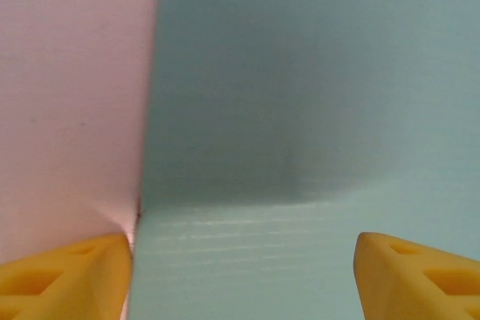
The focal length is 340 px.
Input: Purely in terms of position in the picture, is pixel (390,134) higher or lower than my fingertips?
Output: Higher.
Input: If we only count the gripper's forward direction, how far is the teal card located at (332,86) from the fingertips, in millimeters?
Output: 30 mm.
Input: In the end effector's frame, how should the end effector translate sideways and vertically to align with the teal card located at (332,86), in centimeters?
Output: Right 2.5 cm, then up 3.6 cm.
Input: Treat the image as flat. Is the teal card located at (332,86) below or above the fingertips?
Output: Above.
